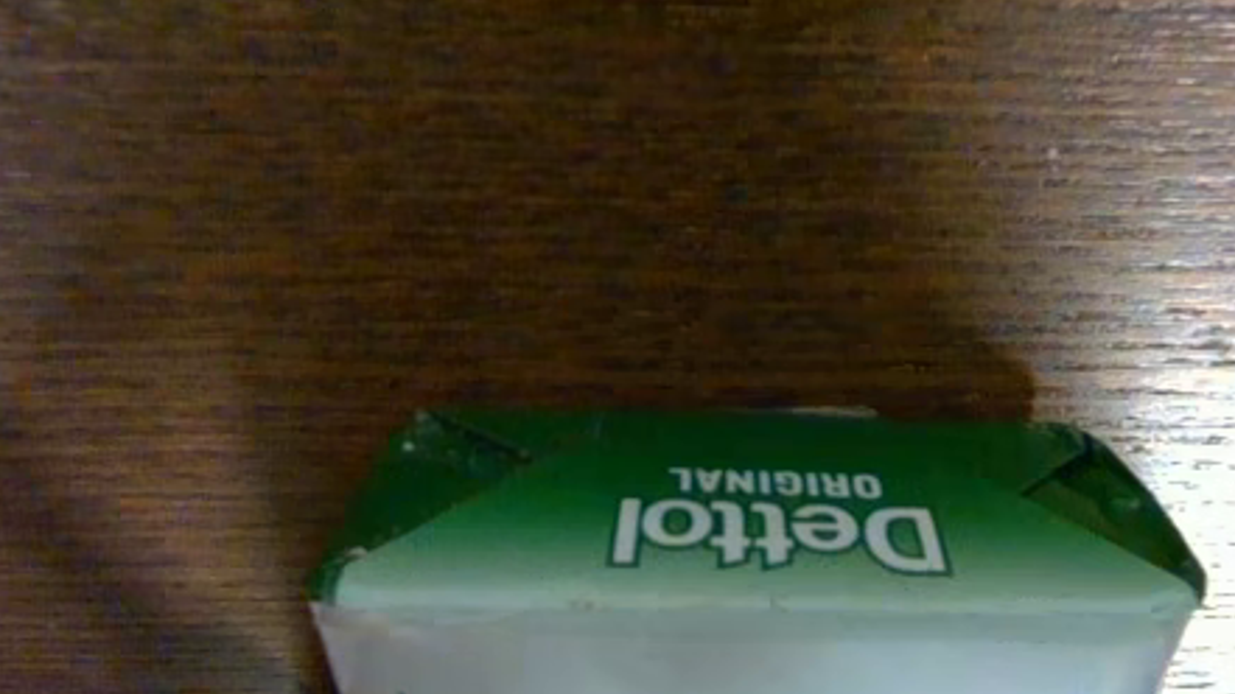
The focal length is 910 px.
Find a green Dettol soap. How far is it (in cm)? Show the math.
Position in the image: (751, 650)
Edge pixels: (337, 678), (1160, 678)
Size in pixels = 1160 − 337 = 823 px
Actual size ≈ 5.2 cm
Distance from the camera = focal length × actual size / size in pixels = 910 × 5.2 / 823 = 5.7 cm
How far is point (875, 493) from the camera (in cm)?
6.2
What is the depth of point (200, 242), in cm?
6.8
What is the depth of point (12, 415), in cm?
7.5
